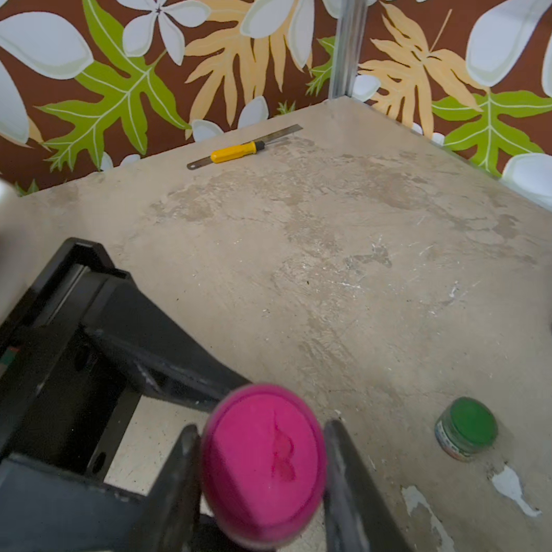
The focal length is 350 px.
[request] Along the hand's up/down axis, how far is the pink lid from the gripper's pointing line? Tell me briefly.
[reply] Estimate: 0.006 m up.
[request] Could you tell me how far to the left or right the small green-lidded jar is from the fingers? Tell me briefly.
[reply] 0.151 m right or so.
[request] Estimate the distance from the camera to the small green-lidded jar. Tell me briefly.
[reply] Its depth is about 0.256 m.
